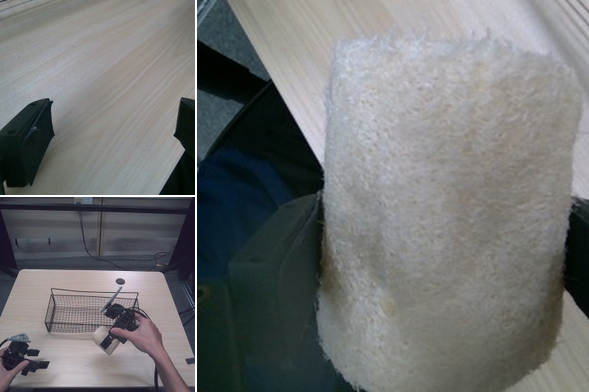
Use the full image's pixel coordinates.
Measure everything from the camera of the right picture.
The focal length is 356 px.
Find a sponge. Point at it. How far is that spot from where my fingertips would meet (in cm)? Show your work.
Where the fingertips would meet: at (435, 216), depth ≈ 11.2 cm
Sponge: at (445, 213), depth ≈ 7.0 cm
Ahead = object depth - fingertip depth = 7.0 - 11.2 = -4.2 cm
Right of the fingertips ≈ -0.1 cm
Down from the fingertips ≈ -0.3 cm
Distance = sqrt(ahead^2 + right^2 + down^2) = sqrt((-4.2)^2 + (-0.1)^2 + (-0.3)^2) = 4.2 cm
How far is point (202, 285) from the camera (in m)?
0.067
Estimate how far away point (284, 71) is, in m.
0.282
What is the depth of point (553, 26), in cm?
20.4
